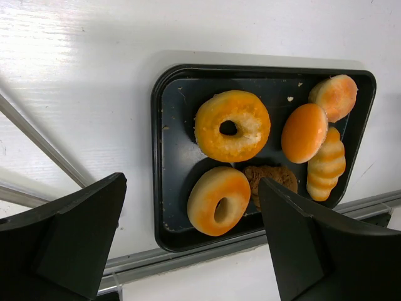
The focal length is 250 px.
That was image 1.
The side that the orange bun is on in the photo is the right.
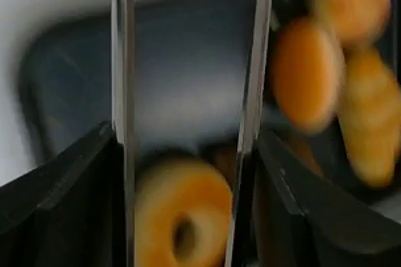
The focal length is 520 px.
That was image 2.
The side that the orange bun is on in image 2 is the right.
